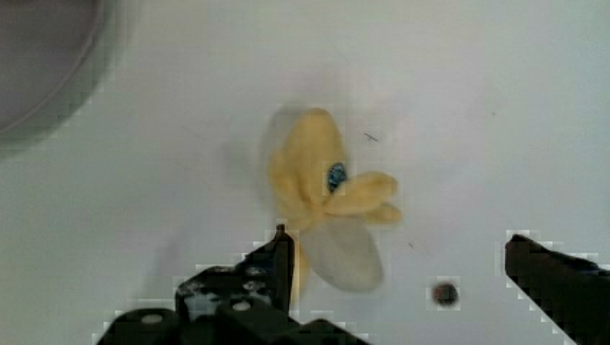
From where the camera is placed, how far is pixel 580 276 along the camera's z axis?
12.5 cm

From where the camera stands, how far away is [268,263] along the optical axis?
0.129 m

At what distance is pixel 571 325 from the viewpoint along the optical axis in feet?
0.422

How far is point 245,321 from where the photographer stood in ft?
0.315

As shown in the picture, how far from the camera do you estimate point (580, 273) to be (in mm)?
127

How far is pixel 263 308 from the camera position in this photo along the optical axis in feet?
0.333

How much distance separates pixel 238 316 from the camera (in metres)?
0.098
